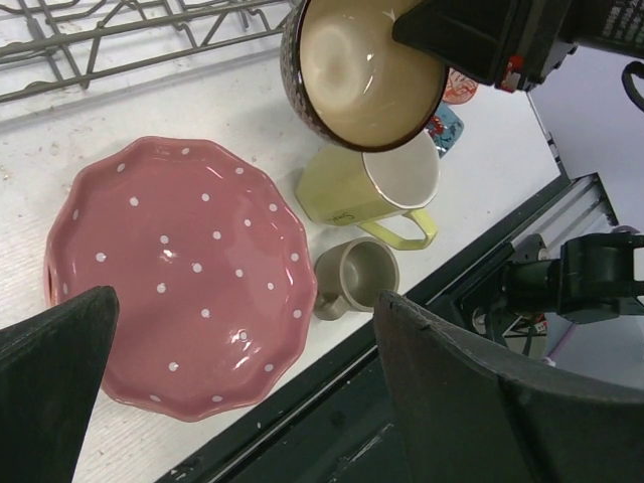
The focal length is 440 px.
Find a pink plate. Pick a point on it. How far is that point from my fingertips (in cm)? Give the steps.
Where the fingertips would meet: pixel (244, 296), depth ≈ 14.9 cm
Pink plate: pixel (177, 230), depth ≈ 31.2 cm
Ahead = object depth − fingertip depth = 31.2 − 14.9 = 16.3 cm
Right of the fingertips ≈ -5.3 cm
Down from the fingertips ≈ -2.8 cm
Total distance = √(ahead² + right² + down²) = √(16.3² + (-5.3)² + (-2.8)²) = 17.4 cm
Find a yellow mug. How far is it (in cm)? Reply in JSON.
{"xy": [360, 188], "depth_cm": 32.9}
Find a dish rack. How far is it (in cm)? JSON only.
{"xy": [52, 35], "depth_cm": 33.4}
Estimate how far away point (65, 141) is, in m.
0.333
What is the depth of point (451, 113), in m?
0.423
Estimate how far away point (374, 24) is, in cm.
28.8
